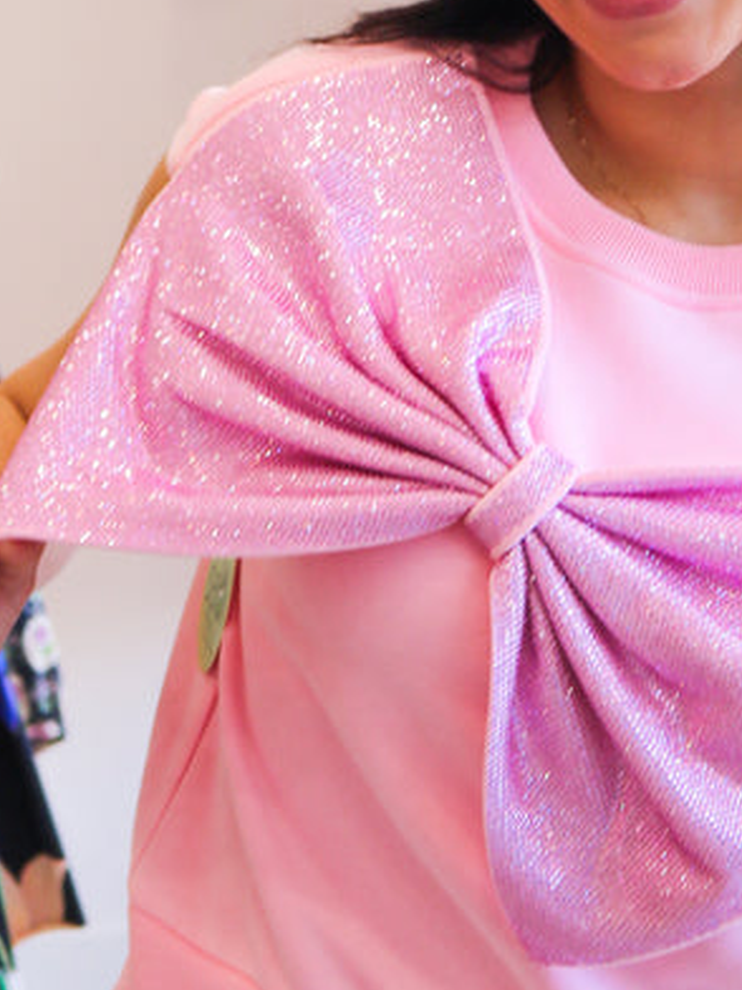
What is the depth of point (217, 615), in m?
1.167
